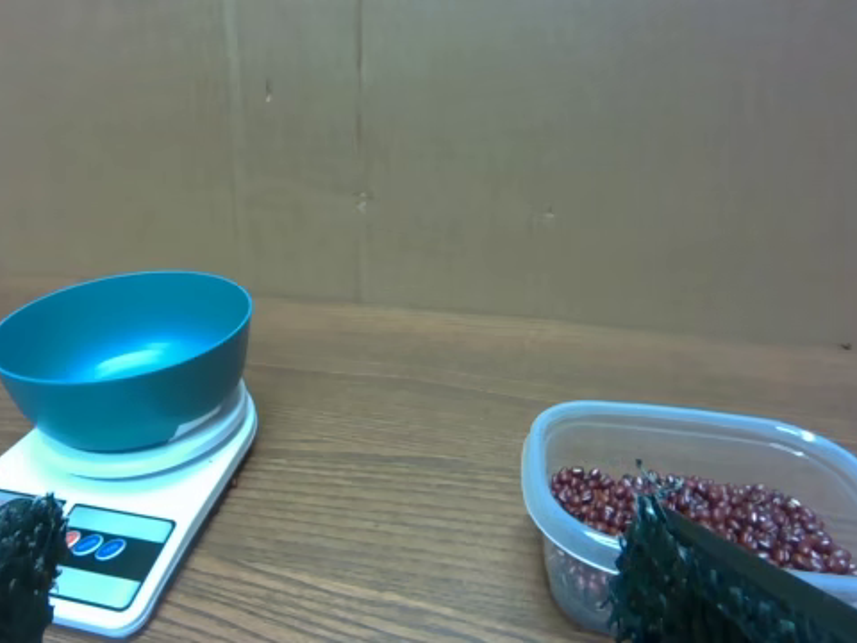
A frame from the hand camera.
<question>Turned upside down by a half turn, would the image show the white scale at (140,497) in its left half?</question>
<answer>no</answer>
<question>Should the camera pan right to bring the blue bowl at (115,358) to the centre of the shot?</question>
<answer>no</answer>
